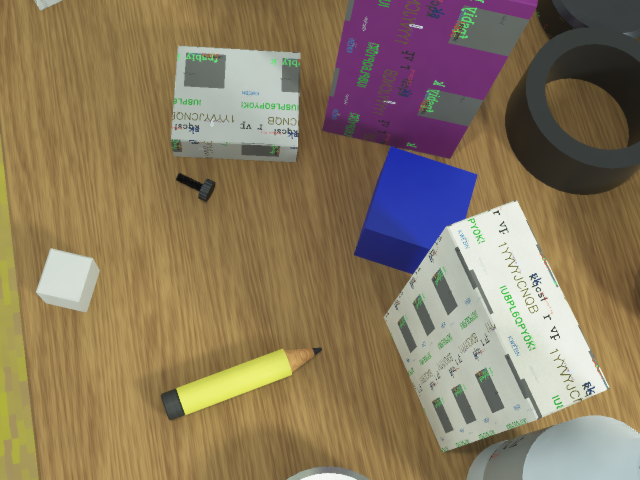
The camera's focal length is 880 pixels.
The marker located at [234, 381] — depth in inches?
about 21 inches
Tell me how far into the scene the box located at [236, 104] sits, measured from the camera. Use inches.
about 23 inches
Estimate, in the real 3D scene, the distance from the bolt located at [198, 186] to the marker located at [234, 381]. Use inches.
about 5 inches
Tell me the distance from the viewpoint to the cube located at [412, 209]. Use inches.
about 21 inches
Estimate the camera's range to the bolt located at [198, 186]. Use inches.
about 23 inches
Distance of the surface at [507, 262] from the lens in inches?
about 15 inches
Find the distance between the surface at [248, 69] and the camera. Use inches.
about 23 inches
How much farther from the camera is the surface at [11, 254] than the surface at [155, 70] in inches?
about 31 inches
